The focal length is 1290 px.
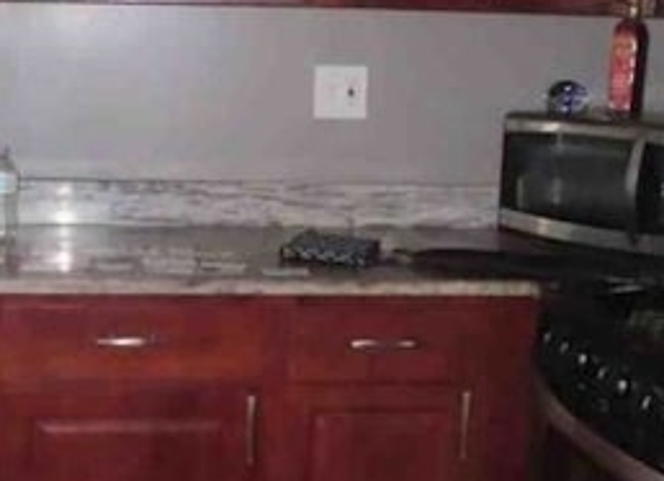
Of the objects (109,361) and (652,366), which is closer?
(652,366)

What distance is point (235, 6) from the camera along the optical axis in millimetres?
2941

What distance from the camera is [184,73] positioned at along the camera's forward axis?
2.96m

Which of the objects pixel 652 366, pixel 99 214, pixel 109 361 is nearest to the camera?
pixel 652 366

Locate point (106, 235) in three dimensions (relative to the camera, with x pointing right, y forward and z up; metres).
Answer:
(-0.50, 2.82, 0.01)

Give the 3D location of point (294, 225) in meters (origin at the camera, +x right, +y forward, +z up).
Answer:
(-0.09, 3.03, 0.04)

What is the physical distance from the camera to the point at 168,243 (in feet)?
8.98

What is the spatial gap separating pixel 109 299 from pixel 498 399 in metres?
0.78

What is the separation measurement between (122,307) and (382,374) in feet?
1.69

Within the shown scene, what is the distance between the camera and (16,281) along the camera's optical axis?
2.32 m

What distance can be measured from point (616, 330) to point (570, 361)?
0.16 m

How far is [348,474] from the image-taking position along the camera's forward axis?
250 centimetres

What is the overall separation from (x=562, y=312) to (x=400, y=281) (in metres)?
0.31

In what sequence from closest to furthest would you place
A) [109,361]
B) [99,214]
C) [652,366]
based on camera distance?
[652,366], [109,361], [99,214]

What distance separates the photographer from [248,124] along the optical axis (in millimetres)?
3015

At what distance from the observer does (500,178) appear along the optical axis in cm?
310

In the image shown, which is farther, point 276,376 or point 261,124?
point 261,124

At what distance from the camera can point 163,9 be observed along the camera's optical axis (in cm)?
292

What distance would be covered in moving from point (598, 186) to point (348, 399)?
726 mm

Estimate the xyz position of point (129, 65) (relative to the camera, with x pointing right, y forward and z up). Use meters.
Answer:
(-0.46, 2.93, 0.40)

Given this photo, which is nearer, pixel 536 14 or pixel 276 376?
pixel 276 376

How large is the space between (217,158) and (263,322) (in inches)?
27.8

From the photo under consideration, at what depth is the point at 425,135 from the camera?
122 inches
